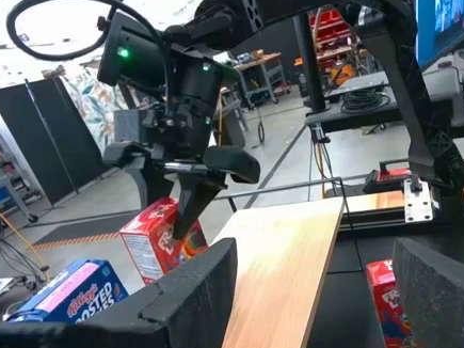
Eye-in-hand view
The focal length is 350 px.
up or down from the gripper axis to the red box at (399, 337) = down
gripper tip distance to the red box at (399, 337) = 36.6 cm
